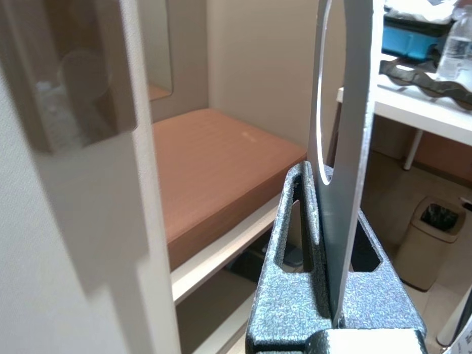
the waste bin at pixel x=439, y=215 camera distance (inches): 48.1
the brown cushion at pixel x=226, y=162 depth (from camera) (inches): 34.0
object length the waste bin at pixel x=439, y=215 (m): 0.338
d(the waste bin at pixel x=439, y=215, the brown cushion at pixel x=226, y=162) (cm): 83.0
